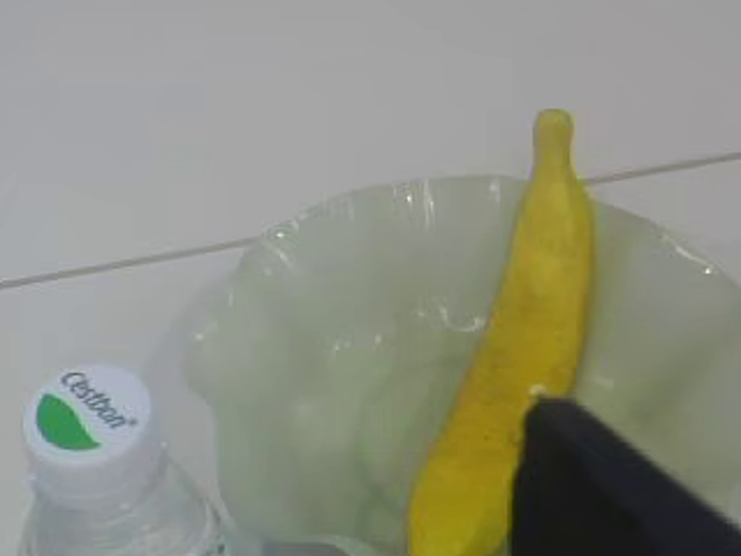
**Question:** Pushing the banana over toward the white bottle cap at pixel (96, 450): left or right, camera view?
**Answer:** Left

**Question:** In the camera image, is it false that the white bottle cap at pixel (96, 450) isn't on the banana's right?
**Answer:** No

**Question:** If a depth map placed the white bottle cap at pixel (96, 450) at the distance where the banana really is, would the mapped distance for the white bottle cap at pixel (96, 450) be too low or too high?
**Answer:** Too high

